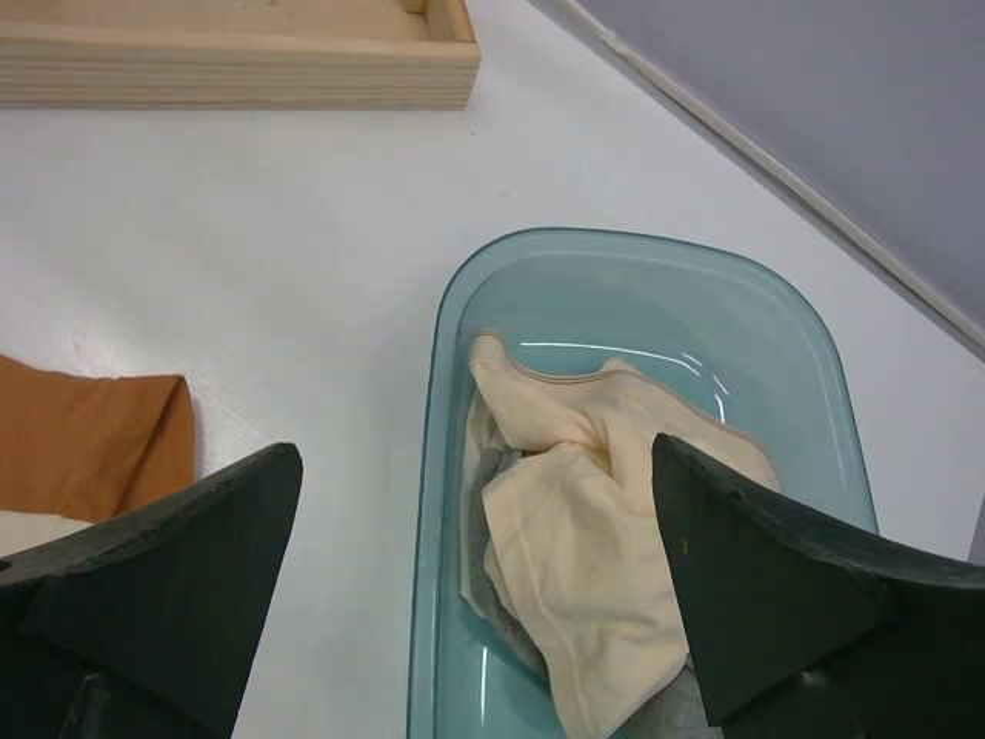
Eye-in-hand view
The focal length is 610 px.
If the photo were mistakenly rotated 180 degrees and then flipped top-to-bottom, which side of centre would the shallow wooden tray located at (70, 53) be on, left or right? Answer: Right.
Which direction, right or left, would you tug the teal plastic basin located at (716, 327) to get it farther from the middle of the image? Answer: Right.
